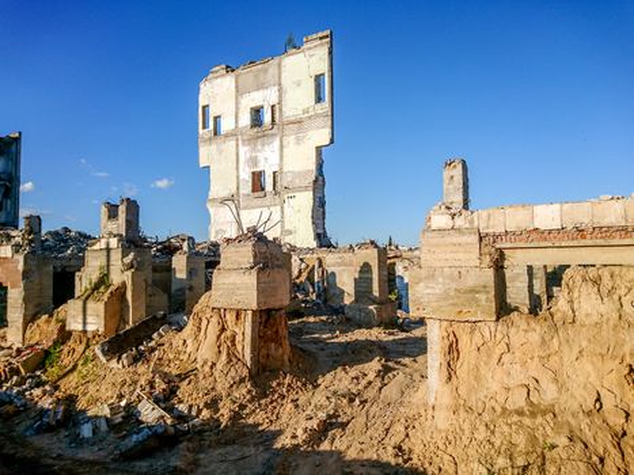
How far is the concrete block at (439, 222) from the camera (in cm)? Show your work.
Edge pixels: (428, 221), (453, 221)
True size ~ 33.3 cm
Apparent size = 453 - 428 = 25 px
Focal length ~ 460 px
Depth = focal length * true size / apparent size = 460 * 33.3 / 25 = 612.7 cm
